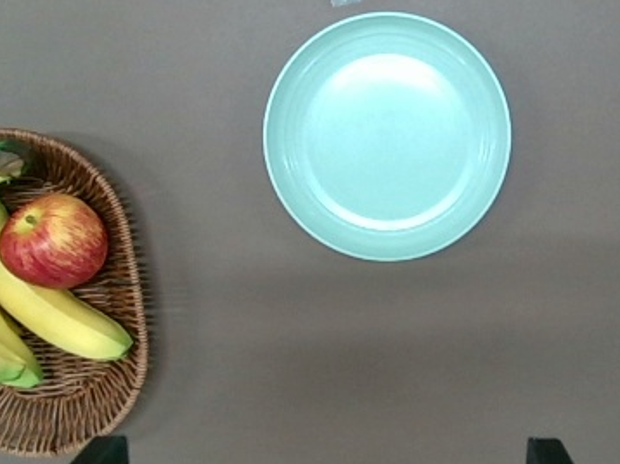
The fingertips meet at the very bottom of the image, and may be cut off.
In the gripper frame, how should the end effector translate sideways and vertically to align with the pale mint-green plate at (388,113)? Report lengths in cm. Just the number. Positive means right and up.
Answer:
(2.3, 9.7)
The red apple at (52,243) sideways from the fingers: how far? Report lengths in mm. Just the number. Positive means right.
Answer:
-237
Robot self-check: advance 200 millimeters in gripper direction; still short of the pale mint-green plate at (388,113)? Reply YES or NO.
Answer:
YES
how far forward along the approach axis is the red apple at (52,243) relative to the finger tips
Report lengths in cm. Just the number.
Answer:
35.1
